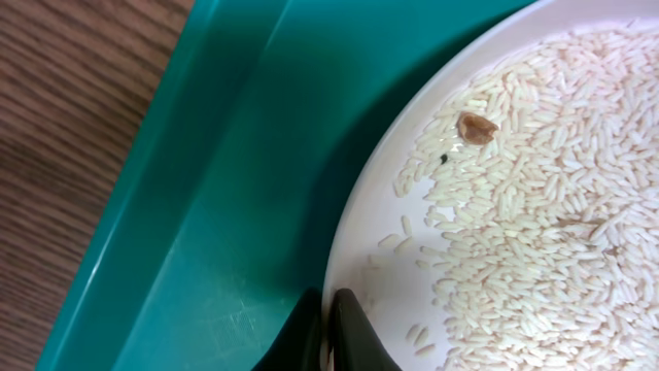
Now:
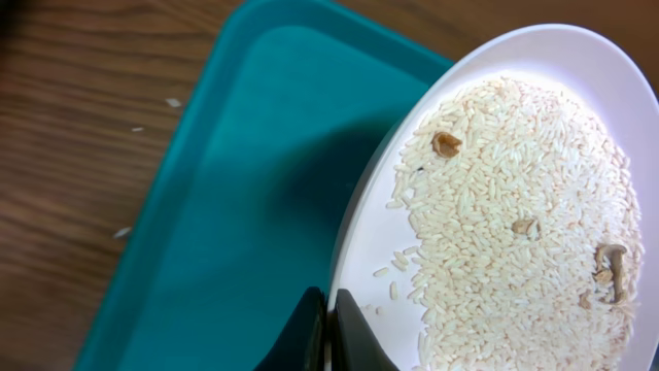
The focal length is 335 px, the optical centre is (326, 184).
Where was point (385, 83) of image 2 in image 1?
out of view
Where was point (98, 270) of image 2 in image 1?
[149, 45]
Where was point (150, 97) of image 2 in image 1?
out of view
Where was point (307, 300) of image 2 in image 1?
on the gripper
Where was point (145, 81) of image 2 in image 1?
out of view
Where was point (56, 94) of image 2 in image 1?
out of view
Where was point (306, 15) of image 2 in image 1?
out of view
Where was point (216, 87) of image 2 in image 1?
out of view
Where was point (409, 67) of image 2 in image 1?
out of view
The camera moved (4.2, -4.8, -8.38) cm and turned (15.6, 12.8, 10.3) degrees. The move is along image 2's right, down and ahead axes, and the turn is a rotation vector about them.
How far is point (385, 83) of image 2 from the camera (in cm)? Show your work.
Same point in image 1: out of view, so can't triangulate
Depth ≈ 22.6 cm
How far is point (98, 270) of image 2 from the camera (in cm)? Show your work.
Same point in image 1: (149, 45)
Lens distortion: small
With the camera's turn undone = (149, 45) rotated by (-15.6, -12.8, -10.3) degrees = (38, 172)
Disparity in y = 172 - 270 = -98 px
Pixels from centre = 172 - 184 = -12 px
Depth = (focal length * move down - pixels from centre * move ahead) / disparity = (335 * (-4.8) - (-12) * (-8.38)) / (-98) = (-1608 - 100.56) / (-98) = -1708.56 / (-98) = 17.4 cm
